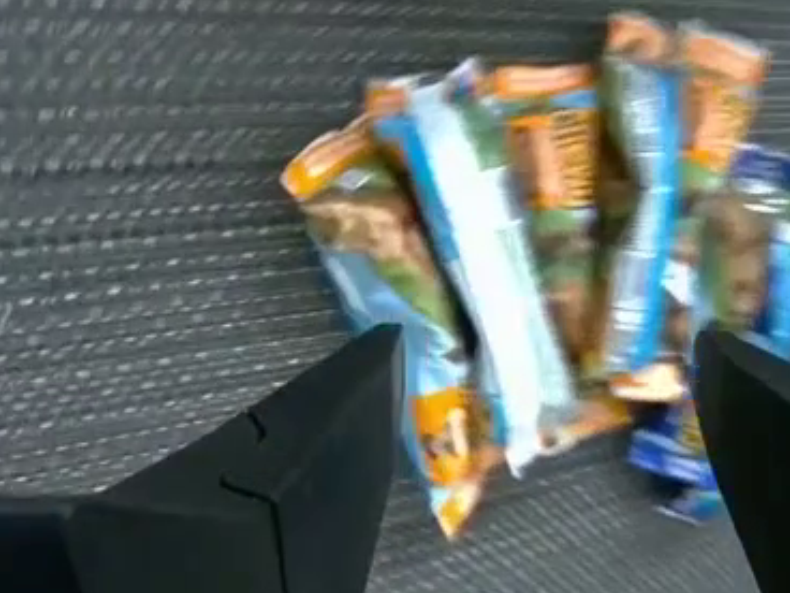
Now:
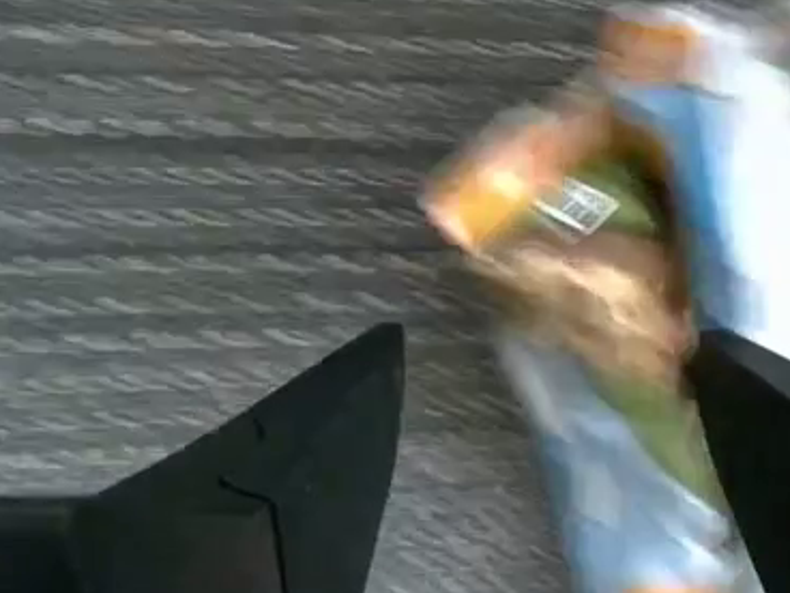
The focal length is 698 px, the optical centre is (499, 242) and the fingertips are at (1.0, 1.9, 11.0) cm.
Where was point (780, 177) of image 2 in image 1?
[459, 160]
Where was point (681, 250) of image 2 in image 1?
[415, 198]
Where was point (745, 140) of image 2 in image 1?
[438, 143]
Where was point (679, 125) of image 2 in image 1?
[404, 138]
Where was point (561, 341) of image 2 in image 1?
[353, 247]
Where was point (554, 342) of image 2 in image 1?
[349, 248]
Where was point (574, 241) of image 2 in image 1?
[356, 195]
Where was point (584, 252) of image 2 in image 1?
[363, 200]
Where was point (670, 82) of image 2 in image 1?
[397, 117]
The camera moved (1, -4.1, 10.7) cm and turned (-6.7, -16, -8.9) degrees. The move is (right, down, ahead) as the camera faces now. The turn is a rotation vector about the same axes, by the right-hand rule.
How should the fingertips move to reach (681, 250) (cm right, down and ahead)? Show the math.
In image 1: (415, 198)
Lens distortion: small
Without the rotation = (415, 198) rotated by (6.7, 16, 8.9) degrees = (625, 117)
Shift in y = 117 - 250 = -133 px
Pixels from centre = 117 - 242 = -125 px
Depth = (focal length * move down - pixels from centre * move ahead) / shift = (698 * (-4.1) - (-125) * 10.7) / (-133) = (-2861.8 - (-1337.5)) / (-133) = -1524.3 / (-133) = 11.5 cm
Right of the camera = (x - centre x) * depth / focal length = (681 - 499) * 11.5 / 698 = 3.0 cm
Down from the camera = (y - centre y) * depth / focal length = (250 - 242) * 11.5 / 698 = 0.1 cm
Offset = (right, down, depth) - fingertips = (3.0, 0.1, 11.5) - (1.0, 1.9, 11.0) = (2.0, -1.8, 0.5) cm
Between the fingers? maybe
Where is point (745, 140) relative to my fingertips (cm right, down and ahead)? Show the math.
In image 1: (438, 143)
Lens distortion: small
Without the rotation = (438, 143) rotated by (6.7, 16, 8.9) degrees = (659, 62)
Shift in x = 659 - 745 = -86 px
Pixels from centre = 659 - 499 = 160 px
Depth = (focal length * move right - pixels from centre * move ahead) / shift = (698 * 1 - 160 * 10.7) / (-86) = (698 - 1712) / (-86) = -1014 / (-86) = 11.8 cm
Right of the camera = (x - centre x) * depth / focal length = (745 - 499) * 11.8 / 698 = 4.2 cm
Down from the camera = (y - centre y) * depth / focal length = (140 - 242) * 11.8 / 698 = -1.7 cm
Offset = (right, down, depth) - fingertips = (4.2, -1.7, 11.8) - (1.0, 1.9, 11.0) = (3.2, -3.6, 0.8) cm
Between the fingers? no
